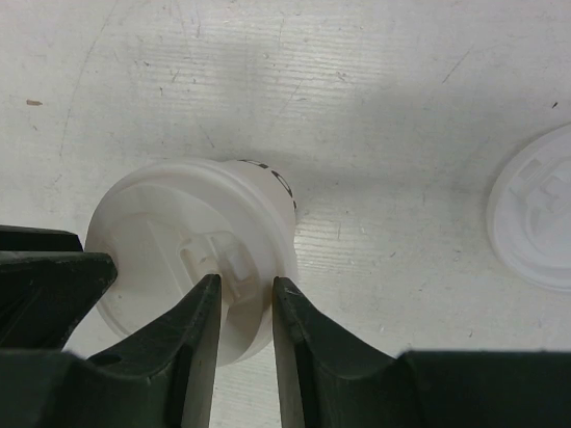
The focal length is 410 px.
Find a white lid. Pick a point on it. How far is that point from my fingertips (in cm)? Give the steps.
Where the fingertips would meet: pixel (244, 285), depth ≈ 14.9 cm
White lid: pixel (538, 203), depth ≈ 21.4 cm
Forward = object depth - fingertip depth = 21.4 - 14.9 = 6.5 cm
Right of the fingertips ≈ 15.3 cm
Down from the fingertips ≈ -3.5 cm
Total distance = √(forward² + right² + down²) = √(6.5² + 15.3² + (-3.5)²) = 17.0 cm
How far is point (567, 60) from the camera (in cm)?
20.4
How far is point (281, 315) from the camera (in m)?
0.11
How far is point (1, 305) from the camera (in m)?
0.12
